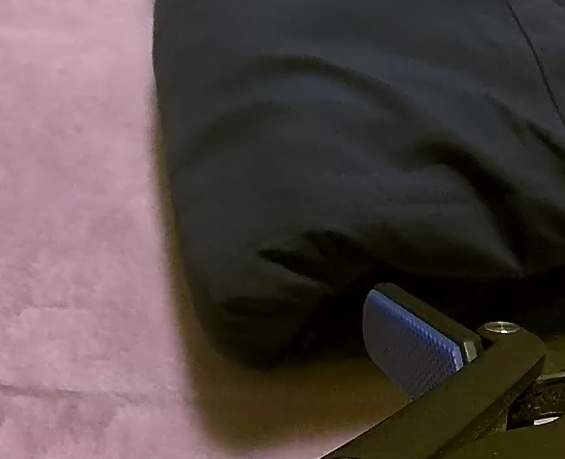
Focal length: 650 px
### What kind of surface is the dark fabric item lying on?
It is lying on a pink surface that looks like soft cloth.

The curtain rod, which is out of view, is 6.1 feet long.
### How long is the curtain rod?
The curtain rod is 6.1 feet long.

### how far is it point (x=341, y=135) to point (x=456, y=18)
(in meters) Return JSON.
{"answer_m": 0.08}

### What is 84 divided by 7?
84 divided by 7 is 12.

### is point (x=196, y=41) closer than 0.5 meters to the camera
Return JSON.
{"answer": true}

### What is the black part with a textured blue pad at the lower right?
It looks like a finger of your gripper.

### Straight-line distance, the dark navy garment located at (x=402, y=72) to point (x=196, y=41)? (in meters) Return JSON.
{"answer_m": 0.10}

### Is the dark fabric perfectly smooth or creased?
The dark fabric is creased, with several soft folds.

